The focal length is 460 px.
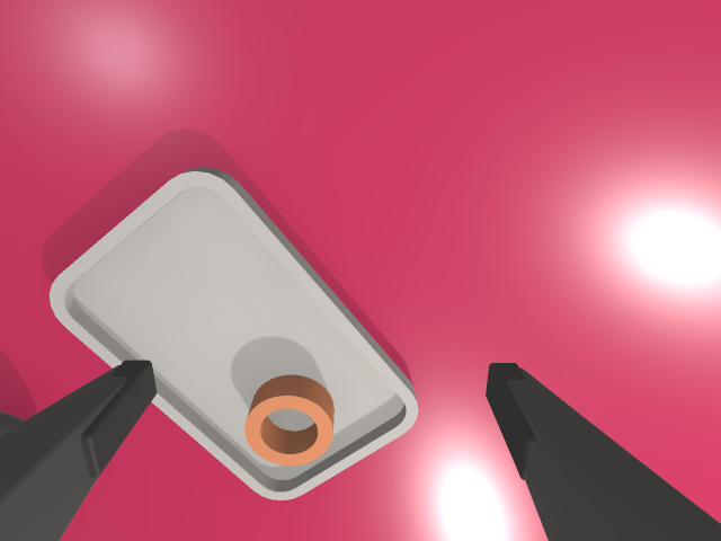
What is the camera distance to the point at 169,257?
0.770ft

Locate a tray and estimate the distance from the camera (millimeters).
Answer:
(231, 328), 251 millimeters

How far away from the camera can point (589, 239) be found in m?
0.24

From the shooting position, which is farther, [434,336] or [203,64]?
[434,336]

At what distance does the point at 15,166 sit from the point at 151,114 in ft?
0.24

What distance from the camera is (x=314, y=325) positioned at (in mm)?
251

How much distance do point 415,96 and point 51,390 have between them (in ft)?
0.85

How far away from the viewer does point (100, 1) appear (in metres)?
0.19

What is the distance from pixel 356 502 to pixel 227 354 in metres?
0.14

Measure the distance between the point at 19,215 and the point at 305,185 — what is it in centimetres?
14.4

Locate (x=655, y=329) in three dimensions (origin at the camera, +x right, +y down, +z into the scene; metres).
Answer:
(0.167, 0.034, 0.260)

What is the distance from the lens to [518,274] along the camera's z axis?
24.5cm

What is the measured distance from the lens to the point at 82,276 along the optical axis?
0.24 metres

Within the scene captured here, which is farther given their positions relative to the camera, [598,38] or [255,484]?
[255,484]

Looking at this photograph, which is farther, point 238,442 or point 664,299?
point 238,442

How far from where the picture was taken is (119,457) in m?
0.29

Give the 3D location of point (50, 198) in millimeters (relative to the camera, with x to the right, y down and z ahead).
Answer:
(-153, -35, 225)

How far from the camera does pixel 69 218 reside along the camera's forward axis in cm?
22.9
